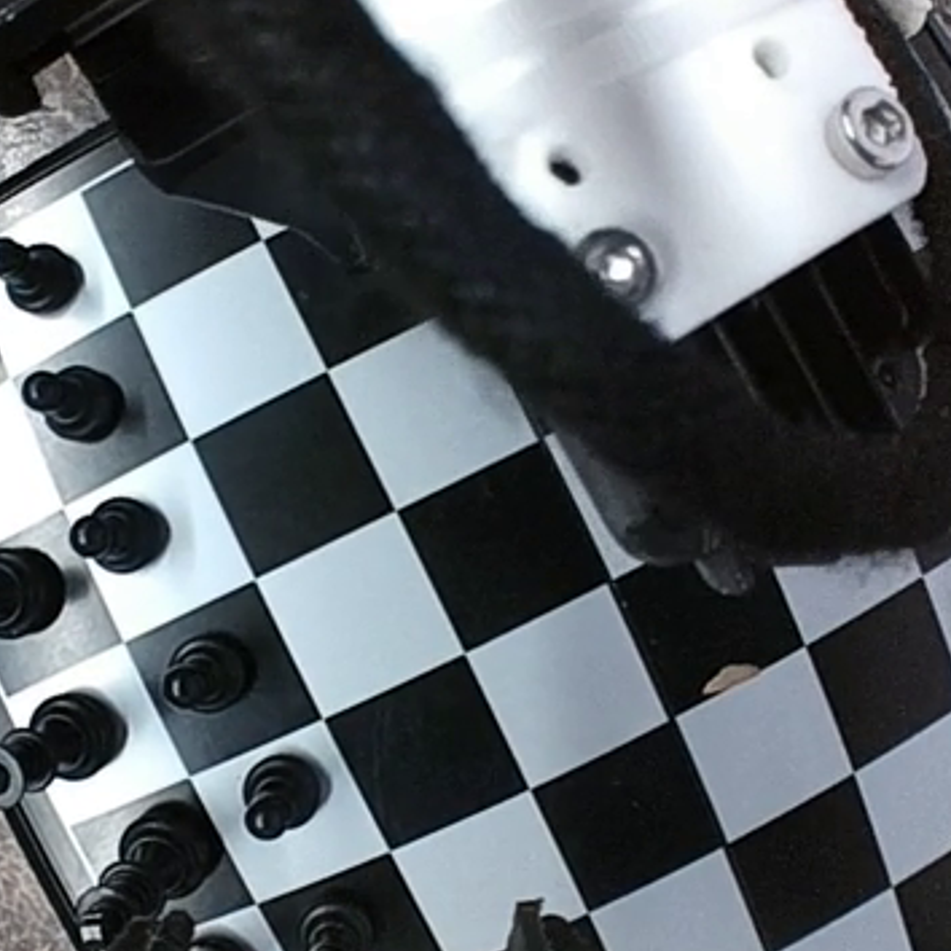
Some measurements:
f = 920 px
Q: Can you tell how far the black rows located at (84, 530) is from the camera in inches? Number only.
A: 7.0
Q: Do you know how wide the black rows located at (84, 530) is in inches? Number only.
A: 0.7
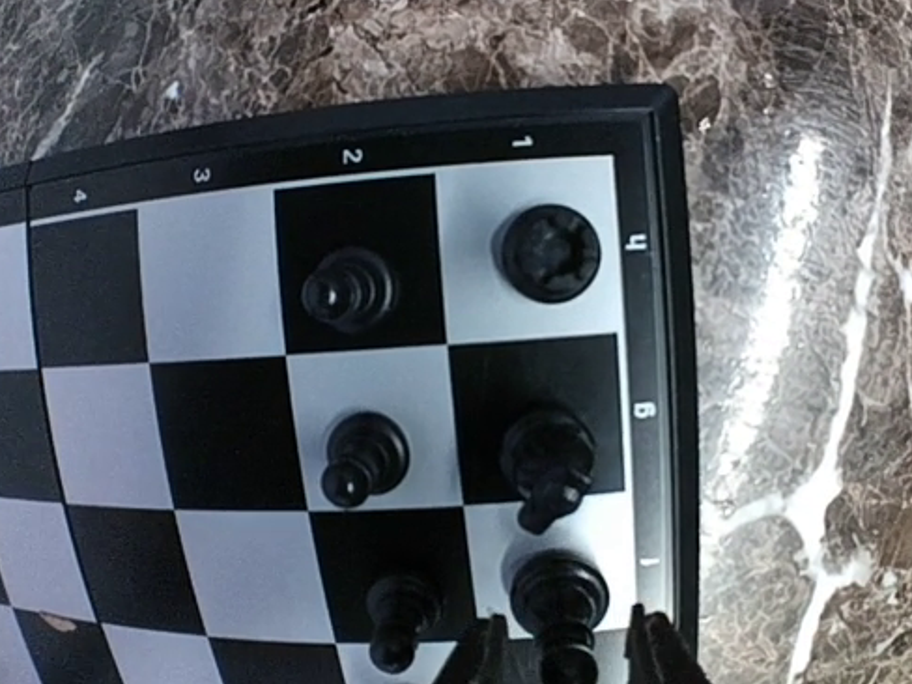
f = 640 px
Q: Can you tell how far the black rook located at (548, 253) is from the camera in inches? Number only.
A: 4.3
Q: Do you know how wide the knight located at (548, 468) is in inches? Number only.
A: 0.6
